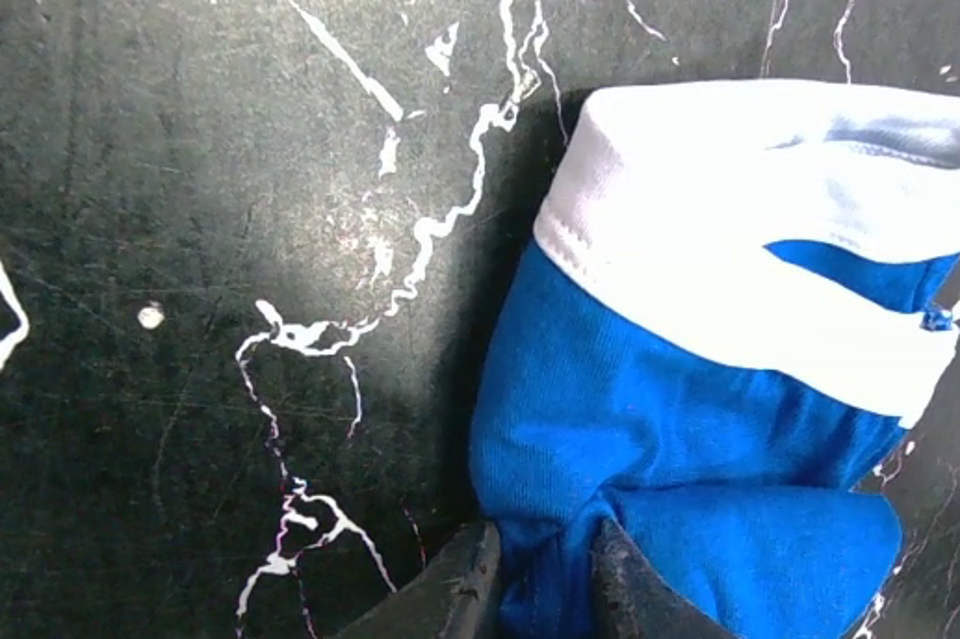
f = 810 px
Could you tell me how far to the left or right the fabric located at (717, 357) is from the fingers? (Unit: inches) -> Right: 1.2in
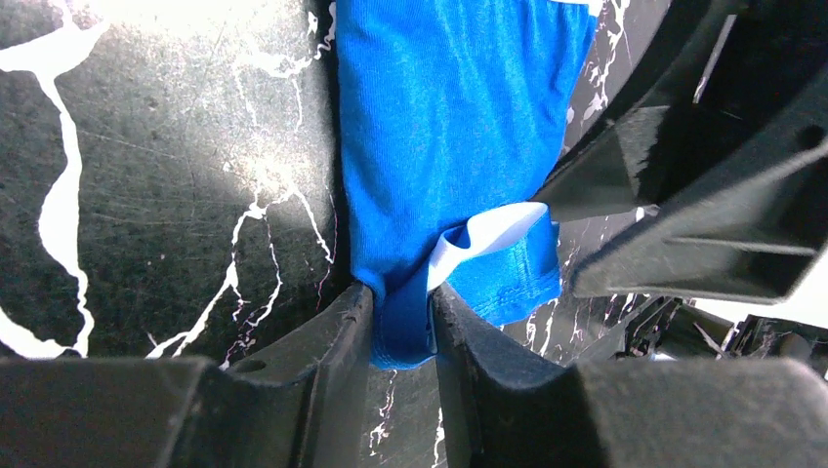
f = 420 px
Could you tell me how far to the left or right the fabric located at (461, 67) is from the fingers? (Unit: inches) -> Right: 0.7in
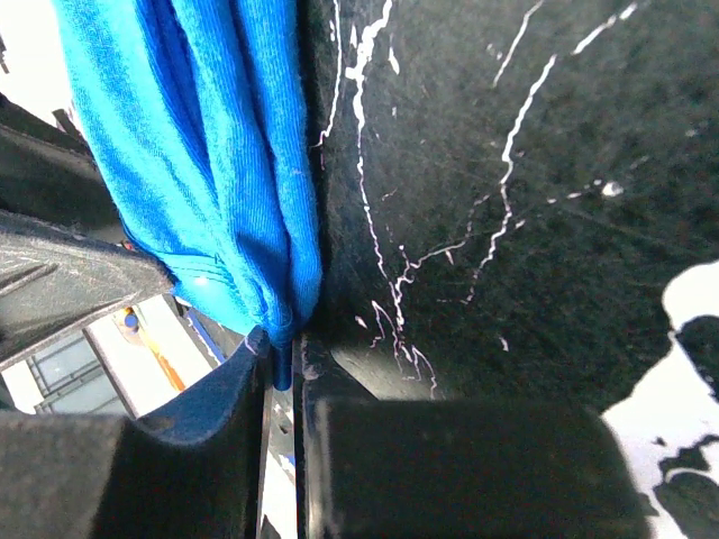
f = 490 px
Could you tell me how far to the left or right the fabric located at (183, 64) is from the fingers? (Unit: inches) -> Left: 0.7in
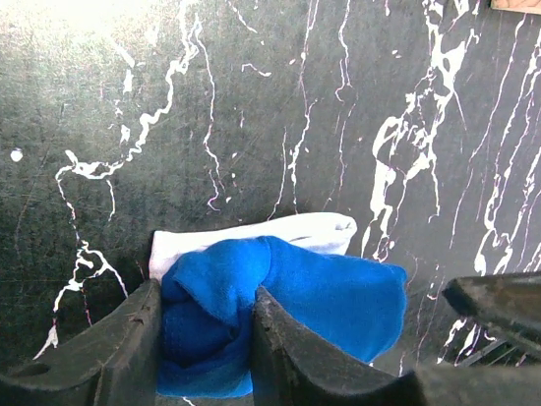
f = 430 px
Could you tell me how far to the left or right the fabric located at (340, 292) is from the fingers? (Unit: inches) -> Right: 1.9in
